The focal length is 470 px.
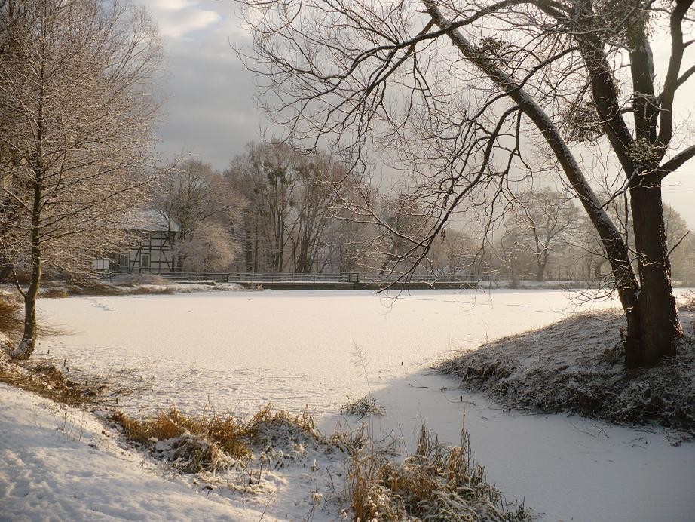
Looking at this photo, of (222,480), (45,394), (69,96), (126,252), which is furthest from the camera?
(126,252)

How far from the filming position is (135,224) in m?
10.0

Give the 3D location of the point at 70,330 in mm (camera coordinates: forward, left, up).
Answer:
(10328, 6121, -1524)

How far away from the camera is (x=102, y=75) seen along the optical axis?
33.2 feet

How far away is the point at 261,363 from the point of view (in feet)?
25.6

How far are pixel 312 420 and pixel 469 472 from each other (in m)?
1.55

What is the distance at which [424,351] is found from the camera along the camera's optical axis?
9312mm

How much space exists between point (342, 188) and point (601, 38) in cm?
335

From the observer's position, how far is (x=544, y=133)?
5398 mm

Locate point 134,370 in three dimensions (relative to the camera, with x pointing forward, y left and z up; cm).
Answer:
(693, 316, -163)

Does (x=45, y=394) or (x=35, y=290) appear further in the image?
(x=35, y=290)

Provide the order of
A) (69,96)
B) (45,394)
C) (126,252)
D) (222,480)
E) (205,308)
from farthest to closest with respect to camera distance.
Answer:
(205,308) → (126,252) → (69,96) → (45,394) → (222,480)

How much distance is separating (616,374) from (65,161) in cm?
804

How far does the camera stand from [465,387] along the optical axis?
668 cm

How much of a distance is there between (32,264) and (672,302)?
8.56m

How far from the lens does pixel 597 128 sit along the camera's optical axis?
18.3 ft

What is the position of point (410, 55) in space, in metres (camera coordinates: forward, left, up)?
(5.46, -0.73, 2.40)

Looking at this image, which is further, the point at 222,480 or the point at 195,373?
the point at 195,373

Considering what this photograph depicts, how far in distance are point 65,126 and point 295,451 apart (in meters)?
5.96

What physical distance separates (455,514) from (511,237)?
17.9 ft

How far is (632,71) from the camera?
565 centimetres

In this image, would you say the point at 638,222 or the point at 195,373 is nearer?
the point at 638,222

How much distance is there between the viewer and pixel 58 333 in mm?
9609
